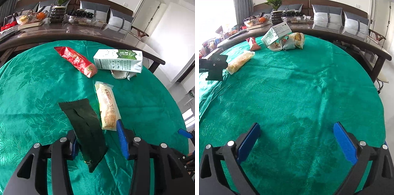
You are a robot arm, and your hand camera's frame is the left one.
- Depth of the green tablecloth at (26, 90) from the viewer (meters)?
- about 0.139 m
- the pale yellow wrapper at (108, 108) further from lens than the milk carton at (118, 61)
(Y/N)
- N
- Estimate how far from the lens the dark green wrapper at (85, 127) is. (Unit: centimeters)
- about 8.7 cm
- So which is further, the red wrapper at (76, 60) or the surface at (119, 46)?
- the surface at (119, 46)
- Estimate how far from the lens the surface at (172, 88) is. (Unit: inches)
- about 62.2 in
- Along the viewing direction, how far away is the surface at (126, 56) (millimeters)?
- about 187 mm
